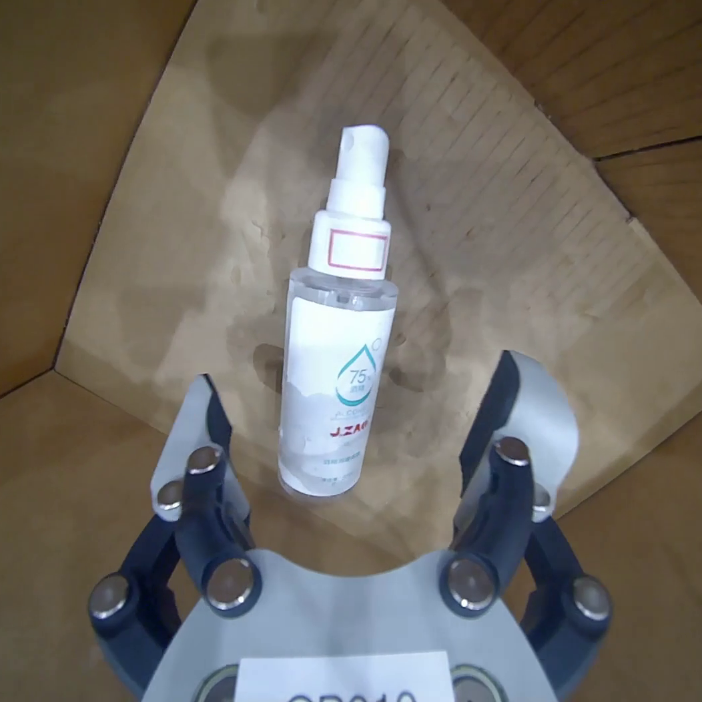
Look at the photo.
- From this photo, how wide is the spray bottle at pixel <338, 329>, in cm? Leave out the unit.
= 3.6
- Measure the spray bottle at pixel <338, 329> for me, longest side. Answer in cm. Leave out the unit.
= 12.8
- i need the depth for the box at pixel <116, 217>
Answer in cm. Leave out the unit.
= 12.8
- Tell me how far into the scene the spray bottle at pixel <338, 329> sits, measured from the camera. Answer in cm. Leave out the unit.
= 10.1
